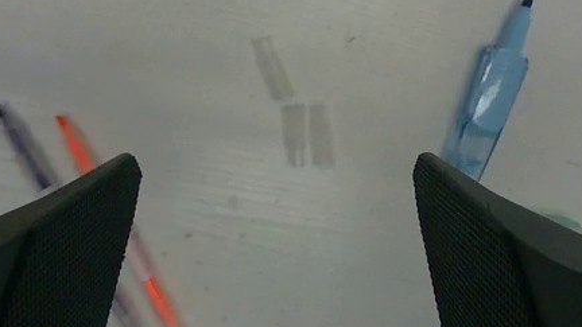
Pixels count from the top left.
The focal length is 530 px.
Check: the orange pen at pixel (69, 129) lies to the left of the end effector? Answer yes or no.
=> Yes.
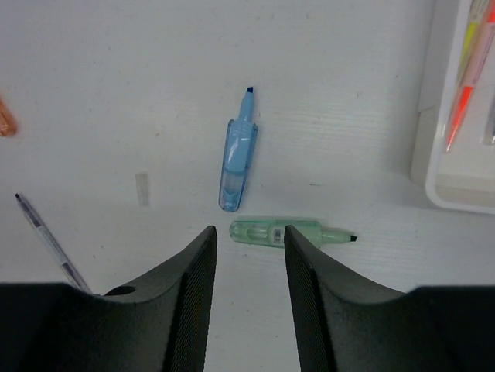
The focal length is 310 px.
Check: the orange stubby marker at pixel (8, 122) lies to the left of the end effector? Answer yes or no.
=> Yes.
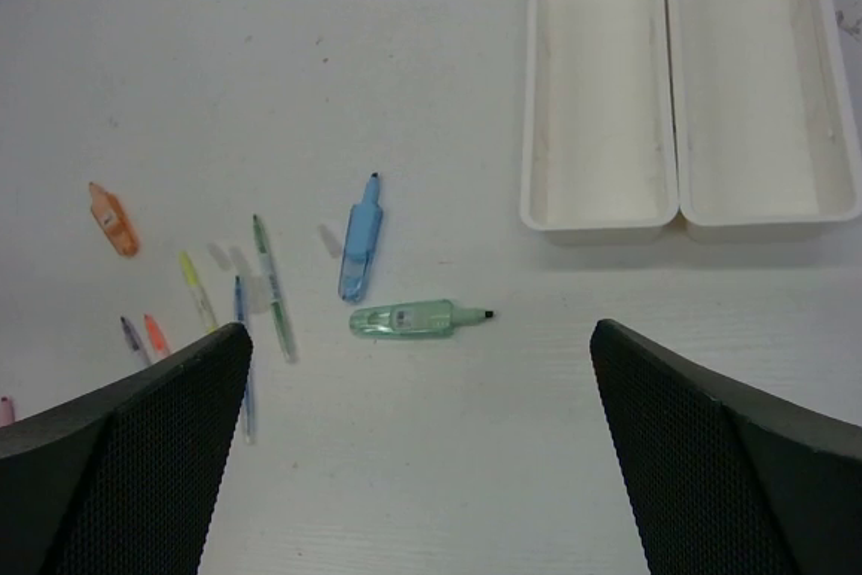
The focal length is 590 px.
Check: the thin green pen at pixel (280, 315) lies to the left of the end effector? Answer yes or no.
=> Yes.
